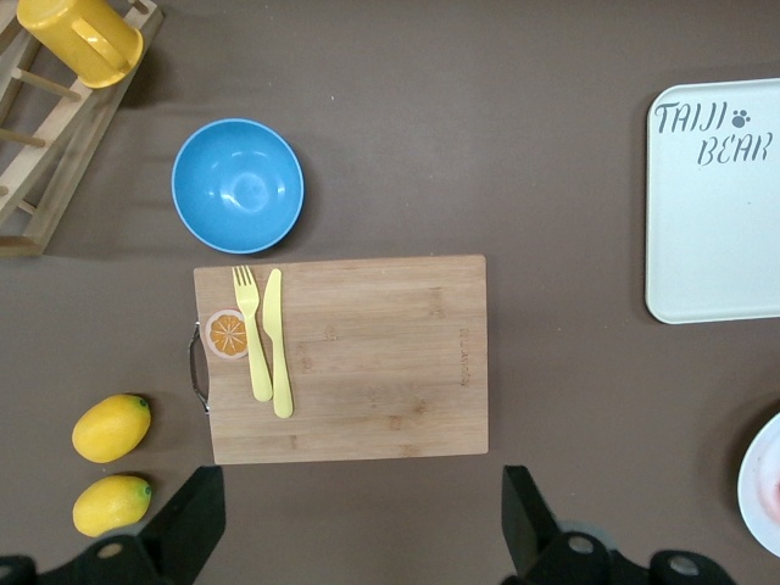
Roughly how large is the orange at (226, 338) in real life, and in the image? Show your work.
Real span ~ 5.5 cm
Opposite edges: (226, 310), (226, 357)
Span in pixels = 357 - 310 = 47 px
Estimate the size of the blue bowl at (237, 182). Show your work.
Real span ~ 13.6 cm
Opposite edges: (237, 118), (237, 252)
Span in pixels = 252 - 118 = 134 px
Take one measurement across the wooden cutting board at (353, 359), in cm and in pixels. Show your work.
Real span ~ 32.4 cm
Opposite edges: (208, 365), (487, 354)
Span in pixels = sqrt((487 - 208)**2 + (365 - 354)**2) = 279 px
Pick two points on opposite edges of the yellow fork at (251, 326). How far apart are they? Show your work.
Real span ~ 15.8 cm
Opposite edges: (243, 265), (262, 400)
Span in pixels = sqrt((262 - 243)**2 + (400 - 265)**2) = 136 px
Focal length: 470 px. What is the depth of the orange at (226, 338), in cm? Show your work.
Distance from the camera = focal length * real span / span in pixels = 470 * 5.5 / 47 = 55.0 cm
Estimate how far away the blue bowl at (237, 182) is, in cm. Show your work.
Distance from the camera = focal length * real span / span in pixels = 470 * 13.6 / 134 = 47.7 cm
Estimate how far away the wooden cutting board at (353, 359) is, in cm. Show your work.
Distance from the camera = focal length * real span / span in pixels = 470 * 32.4 / 279 = 54.6 cm
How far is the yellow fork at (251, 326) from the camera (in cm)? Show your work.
Distance from the camera = focal length * real span / span in pixels = 470 * 15.8 / 136 = 54.6 cm
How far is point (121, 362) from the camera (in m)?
0.560
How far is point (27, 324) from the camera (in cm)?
55.3
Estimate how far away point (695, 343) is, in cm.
56.2
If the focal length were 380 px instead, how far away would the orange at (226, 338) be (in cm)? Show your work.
Distance from the camera = focal length * real span / span in pixels = 380 * 5.5 / 47 = 44.5 cm
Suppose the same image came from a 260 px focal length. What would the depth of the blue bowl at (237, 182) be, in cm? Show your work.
Distance from the camera = focal length * real span / span in pixels = 260 * 13.6 / 134 = 26.4 cm
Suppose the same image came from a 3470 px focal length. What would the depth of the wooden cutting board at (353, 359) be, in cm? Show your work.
Distance from the camera = focal length * real span / span in pixels = 3470 * 32.4 / 279 = 403.0 cm
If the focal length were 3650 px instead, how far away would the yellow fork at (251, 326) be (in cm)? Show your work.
Distance from the camera = focal length * real span / span in pixels = 3650 * 15.8 / 136 = 424.0 cm
